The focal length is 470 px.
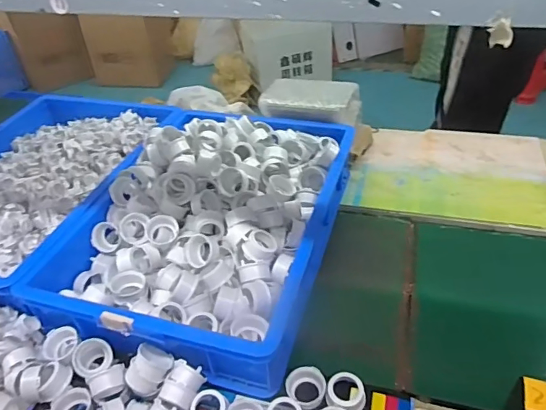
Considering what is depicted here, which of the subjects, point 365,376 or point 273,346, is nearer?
point 273,346

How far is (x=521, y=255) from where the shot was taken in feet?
2.966

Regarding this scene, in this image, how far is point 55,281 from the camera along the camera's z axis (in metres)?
0.754

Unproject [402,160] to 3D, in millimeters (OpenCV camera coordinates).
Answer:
(307, -105, 1113)

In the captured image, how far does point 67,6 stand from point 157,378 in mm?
478

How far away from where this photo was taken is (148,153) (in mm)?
915

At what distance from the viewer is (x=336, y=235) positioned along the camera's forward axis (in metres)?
0.921

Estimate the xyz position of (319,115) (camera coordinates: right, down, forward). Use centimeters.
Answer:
(10.0, -19.4, 101.7)

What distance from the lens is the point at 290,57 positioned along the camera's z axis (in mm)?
2852

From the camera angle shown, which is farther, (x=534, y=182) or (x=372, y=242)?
(x=534, y=182)

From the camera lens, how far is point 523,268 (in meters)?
0.904

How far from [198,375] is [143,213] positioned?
0.309 m

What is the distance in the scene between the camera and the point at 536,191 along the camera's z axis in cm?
97.0

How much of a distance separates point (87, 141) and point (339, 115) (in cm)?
57.0

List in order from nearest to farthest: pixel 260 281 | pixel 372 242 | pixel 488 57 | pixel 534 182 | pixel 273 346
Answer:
pixel 273 346 → pixel 260 281 → pixel 372 242 → pixel 534 182 → pixel 488 57

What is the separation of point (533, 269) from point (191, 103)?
136.2 centimetres

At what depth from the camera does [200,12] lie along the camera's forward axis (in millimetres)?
386

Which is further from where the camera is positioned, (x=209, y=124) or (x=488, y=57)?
(x=488, y=57)

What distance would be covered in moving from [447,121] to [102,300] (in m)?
1.367

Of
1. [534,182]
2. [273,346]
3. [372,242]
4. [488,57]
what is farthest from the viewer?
[488,57]

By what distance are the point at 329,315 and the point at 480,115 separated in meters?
1.193

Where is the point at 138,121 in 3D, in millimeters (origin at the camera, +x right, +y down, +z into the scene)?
(-318, -196, 1102)

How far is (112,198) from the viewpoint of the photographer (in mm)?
866
